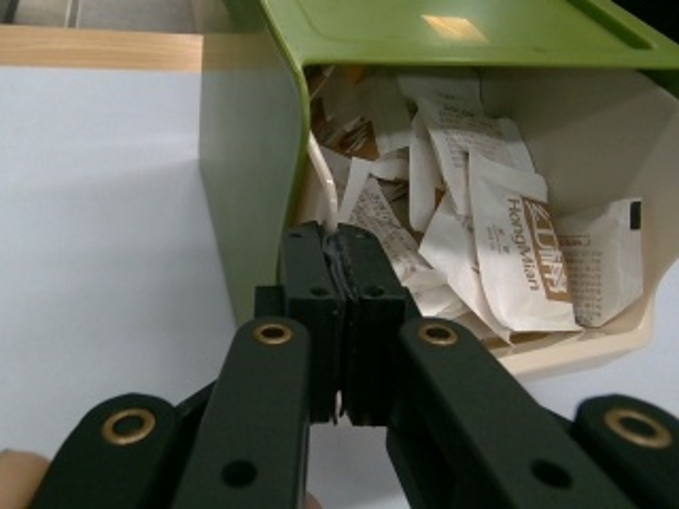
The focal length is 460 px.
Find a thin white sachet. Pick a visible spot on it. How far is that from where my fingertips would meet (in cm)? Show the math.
Where the fingertips would meet: pixel (319, 285), depth ≈ 11.4 cm
Thin white sachet: pixel (599, 232), depth ≈ 16.9 cm
Ahead = object depth - fingertip depth = 16.9 - 11.4 = 5.5 cm
Right of the fingertips ≈ 10.8 cm
Down from the fingertips ≈ -1.6 cm
Straight-line distance = √(ahead² + right² + down²) = √(5.5² + 10.8² + (-1.6)²) = 12.2 cm
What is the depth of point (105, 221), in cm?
22.9
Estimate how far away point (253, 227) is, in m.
0.15
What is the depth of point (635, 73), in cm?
15.6
